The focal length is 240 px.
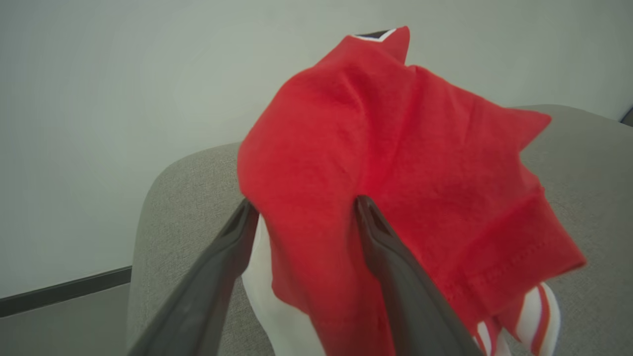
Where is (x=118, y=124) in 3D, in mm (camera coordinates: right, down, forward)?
(-279, -100, 328)

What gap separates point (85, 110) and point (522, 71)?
82.0 centimetres

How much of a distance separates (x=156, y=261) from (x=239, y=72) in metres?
0.273

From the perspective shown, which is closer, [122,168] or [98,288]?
[122,168]

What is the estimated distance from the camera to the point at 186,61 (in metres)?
0.310

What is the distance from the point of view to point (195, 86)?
33.2 centimetres

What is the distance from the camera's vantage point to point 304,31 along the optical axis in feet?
1.100

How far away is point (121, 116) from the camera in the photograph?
1.059 ft

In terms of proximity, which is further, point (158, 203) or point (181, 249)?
point (158, 203)

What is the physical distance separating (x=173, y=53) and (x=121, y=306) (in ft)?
1.527

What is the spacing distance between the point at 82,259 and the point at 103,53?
0.396 m

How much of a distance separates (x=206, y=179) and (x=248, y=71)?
19.1cm

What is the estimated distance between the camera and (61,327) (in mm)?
408

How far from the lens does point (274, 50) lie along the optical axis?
0.338 metres

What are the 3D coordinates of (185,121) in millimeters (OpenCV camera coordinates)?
(-198, -111, 359)

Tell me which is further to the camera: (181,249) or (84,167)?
(84,167)

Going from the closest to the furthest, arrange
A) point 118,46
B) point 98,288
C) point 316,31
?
point 118,46 < point 316,31 < point 98,288

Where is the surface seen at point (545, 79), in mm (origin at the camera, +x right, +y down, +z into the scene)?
(571, -294, 583)

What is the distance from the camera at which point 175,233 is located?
0.659 ft

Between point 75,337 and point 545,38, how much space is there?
1.090m

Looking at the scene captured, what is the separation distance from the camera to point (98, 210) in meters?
0.397

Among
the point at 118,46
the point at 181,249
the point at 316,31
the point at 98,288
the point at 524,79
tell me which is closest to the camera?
the point at 181,249

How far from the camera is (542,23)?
17.81 inches
